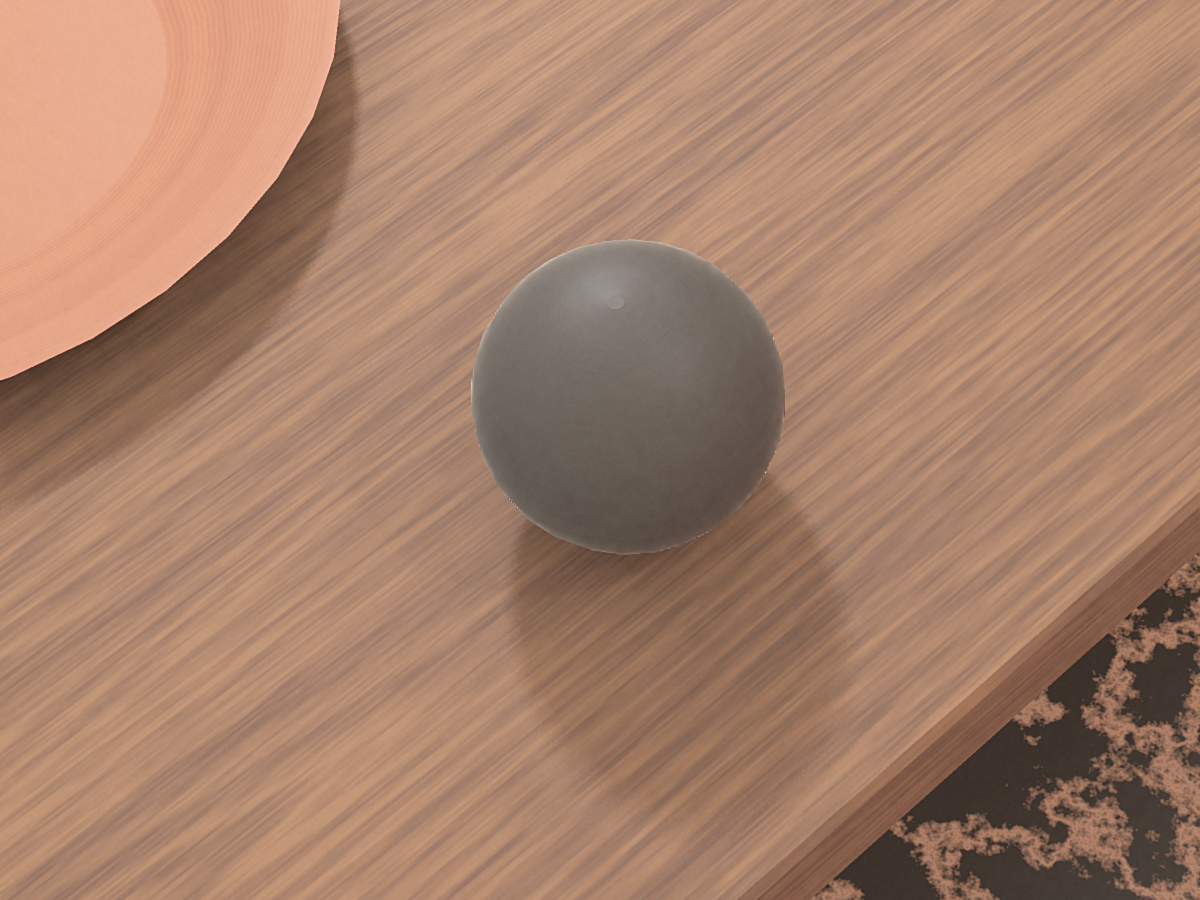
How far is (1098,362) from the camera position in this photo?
1.604ft

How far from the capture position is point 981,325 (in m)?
0.497

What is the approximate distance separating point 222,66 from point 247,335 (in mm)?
81

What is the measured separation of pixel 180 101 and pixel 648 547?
0.192 metres

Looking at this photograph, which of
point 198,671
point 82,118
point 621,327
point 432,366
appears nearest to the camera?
point 621,327

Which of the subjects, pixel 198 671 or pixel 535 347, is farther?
pixel 198 671

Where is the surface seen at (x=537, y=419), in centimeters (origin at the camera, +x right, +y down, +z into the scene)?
(-1.2, -0.6, 42.7)

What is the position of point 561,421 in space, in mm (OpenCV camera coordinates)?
(-8, -6, 424)

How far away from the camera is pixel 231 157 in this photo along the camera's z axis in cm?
52.4

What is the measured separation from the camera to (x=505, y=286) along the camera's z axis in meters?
0.515

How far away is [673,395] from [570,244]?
0.109 m

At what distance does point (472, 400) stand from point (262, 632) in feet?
0.237

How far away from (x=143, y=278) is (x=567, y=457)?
13.2cm

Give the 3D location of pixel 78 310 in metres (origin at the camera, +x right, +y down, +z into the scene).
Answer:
(-0.122, -0.033, 0.499)

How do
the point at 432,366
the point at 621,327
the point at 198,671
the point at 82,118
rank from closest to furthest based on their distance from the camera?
the point at 621,327
the point at 198,671
the point at 432,366
the point at 82,118

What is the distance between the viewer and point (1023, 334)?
495 millimetres

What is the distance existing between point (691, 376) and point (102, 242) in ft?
0.572

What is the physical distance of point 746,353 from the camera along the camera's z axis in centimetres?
43.2

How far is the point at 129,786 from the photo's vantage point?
0.451 m

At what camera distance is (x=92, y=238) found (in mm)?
524

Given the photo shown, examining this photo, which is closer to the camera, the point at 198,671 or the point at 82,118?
the point at 198,671

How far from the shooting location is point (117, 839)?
0.444 metres
